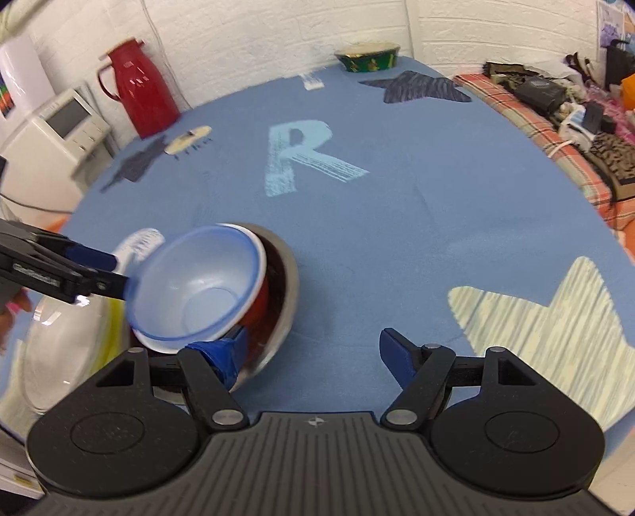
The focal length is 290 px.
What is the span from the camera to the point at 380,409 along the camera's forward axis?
0.534ft

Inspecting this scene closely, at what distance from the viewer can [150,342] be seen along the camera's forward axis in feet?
0.481

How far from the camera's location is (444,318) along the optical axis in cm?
19.1

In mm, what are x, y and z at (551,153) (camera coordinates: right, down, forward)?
(447, -202, 406)

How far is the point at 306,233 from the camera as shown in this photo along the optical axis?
0.275 m

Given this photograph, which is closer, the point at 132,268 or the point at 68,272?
the point at 68,272

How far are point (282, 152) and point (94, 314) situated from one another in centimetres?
30.9

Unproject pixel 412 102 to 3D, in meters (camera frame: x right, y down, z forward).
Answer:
(0.157, -0.258, 0.422)

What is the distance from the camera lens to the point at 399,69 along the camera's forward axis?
0.570 m

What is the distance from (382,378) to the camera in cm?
17.6

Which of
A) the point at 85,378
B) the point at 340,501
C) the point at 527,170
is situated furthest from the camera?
the point at 527,170

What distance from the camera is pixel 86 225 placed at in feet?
1.432

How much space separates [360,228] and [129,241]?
0.309 meters

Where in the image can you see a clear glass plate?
(56, 349)

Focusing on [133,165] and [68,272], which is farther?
[133,165]

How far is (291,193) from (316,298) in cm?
14.3

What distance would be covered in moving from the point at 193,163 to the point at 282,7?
1.713ft

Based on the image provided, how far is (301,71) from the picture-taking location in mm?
713
